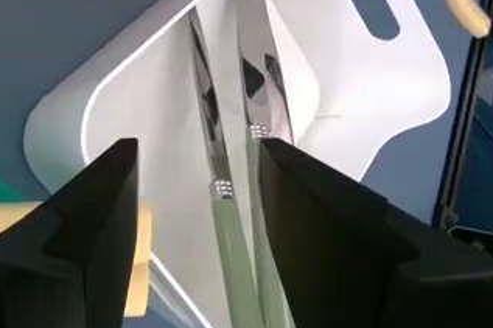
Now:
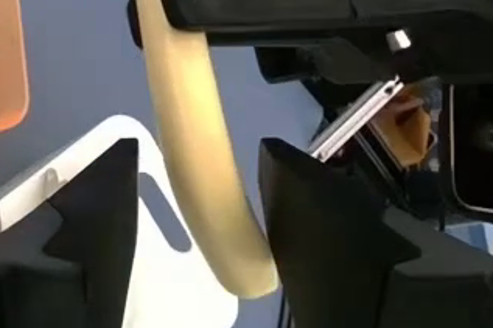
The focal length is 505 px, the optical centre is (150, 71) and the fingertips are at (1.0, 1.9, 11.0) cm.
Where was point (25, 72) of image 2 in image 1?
out of view
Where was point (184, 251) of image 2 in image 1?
[387, 38]
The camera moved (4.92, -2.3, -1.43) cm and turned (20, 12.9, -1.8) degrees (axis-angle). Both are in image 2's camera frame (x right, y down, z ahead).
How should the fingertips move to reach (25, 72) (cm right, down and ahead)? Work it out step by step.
Match in image 1: out of view, so can't triangulate
Depth ~ 25.9 cm
Right of the camera = (x - centre x) * depth / focal length = (25 - 150) * 25.9 / 505 = -6.4 cm
Down from the camera = (y - centre y) * depth / focal length = (72 - 71) * 25.9 / 505 = 0.1 cm
Offset = (right, down, depth) - fingertips = (-6.4, 0.1, 25.9) - (1.0, 1.9, 11.0) = (-7.4, -1.8, 14.9) cm
Between the fingers? no
